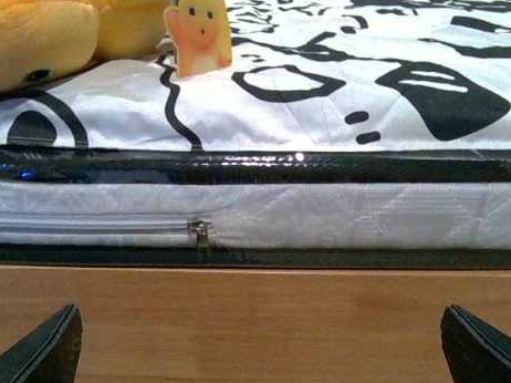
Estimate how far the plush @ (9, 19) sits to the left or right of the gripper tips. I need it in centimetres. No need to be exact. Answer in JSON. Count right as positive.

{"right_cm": -13}

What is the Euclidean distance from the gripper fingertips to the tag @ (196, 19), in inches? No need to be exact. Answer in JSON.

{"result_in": 10}

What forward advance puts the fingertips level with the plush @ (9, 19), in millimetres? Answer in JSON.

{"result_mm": 195}

